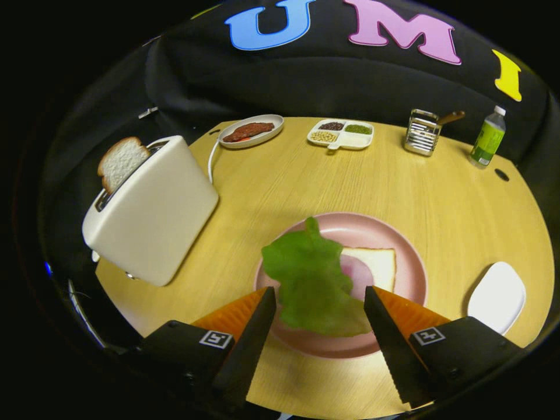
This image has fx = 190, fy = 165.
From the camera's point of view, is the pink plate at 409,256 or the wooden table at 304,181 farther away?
wooden table
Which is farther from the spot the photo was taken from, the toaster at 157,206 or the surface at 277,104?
surface at 277,104
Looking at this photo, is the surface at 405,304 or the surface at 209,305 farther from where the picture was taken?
surface at 209,305
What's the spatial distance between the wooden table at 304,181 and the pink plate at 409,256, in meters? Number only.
0.236
